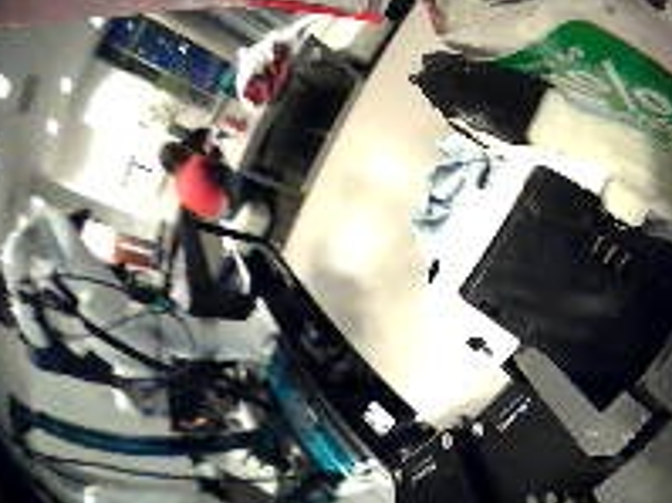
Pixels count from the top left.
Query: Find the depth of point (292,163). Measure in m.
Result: 2.26 m
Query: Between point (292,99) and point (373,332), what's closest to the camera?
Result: point (373,332)
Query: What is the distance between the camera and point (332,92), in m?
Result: 2.06 m
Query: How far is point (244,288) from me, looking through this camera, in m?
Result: 1.00 m
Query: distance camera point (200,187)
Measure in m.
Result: 2.01 m
